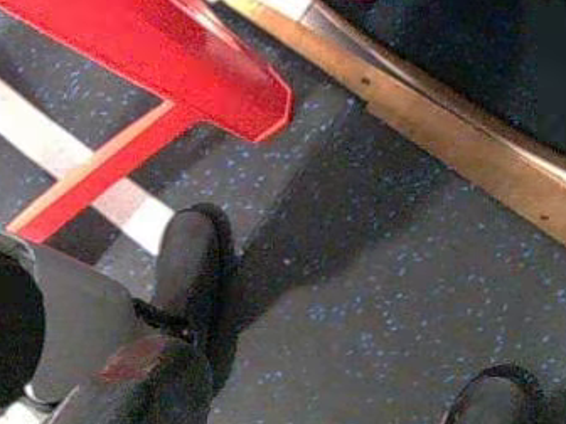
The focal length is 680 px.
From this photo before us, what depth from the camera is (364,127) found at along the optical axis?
635 millimetres

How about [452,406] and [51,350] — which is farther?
[452,406]

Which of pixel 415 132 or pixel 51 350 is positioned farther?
pixel 415 132

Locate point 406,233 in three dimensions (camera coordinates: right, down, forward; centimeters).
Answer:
(11.3, 2.0, 61.3)

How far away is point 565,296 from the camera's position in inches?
22.39

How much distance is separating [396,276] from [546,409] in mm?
170

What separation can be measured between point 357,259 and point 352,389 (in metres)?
0.117

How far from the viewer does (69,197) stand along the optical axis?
592 mm

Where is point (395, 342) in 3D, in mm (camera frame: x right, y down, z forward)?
(101, 118, 605)

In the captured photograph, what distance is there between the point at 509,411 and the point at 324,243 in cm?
21.8

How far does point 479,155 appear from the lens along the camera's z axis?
2.071 ft

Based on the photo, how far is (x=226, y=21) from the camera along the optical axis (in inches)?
27.51

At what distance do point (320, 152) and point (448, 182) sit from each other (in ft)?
0.404

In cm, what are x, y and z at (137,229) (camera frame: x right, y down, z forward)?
(-14.6, 1.8, 69.2)

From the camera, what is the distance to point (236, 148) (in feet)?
2.189

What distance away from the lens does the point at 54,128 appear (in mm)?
705

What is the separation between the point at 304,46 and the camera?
683 mm

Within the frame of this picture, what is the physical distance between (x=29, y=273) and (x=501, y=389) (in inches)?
15.14

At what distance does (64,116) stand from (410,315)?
397 millimetres

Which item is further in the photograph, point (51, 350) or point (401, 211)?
point (401, 211)

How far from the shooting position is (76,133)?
27.45 inches
